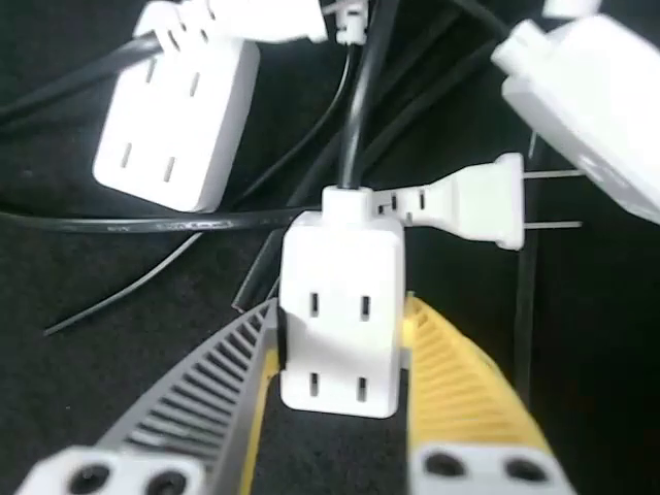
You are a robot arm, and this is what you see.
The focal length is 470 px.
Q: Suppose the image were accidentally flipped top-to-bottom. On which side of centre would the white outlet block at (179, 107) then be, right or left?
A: left
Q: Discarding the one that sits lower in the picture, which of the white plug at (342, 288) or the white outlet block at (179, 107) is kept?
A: the white outlet block
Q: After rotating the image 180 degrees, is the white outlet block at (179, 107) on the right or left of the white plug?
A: right
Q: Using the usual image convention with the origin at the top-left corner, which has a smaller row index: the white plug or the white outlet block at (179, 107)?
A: the white outlet block
